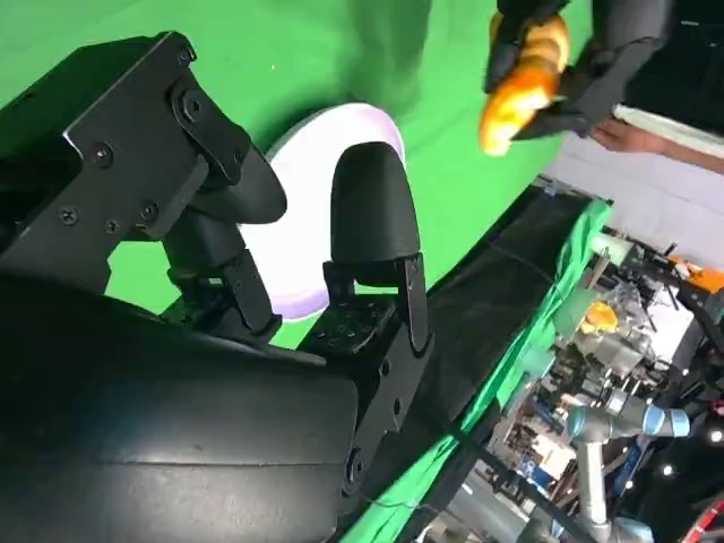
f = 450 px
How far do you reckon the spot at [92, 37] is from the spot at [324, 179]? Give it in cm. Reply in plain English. The actual distance between the spot at [92, 37] and the spot at [324, 179] is close to 19.8 cm.
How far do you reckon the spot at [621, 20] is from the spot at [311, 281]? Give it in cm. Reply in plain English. The actual distance between the spot at [621, 20] and the spot at [311, 281] is close to 29.7 cm.
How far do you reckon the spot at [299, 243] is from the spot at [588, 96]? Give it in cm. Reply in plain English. The actual distance between the spot at [299, 243] and the spot at [588, 96] is close to 24.0 cm.
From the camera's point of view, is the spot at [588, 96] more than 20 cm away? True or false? True.
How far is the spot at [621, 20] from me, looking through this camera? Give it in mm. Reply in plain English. The estimated depth of the spot at [621, 20] from the camera is 264 mm.
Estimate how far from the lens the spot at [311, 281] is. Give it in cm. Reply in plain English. The camera is separated from the spot at [311, 281] by 41.2 cm.
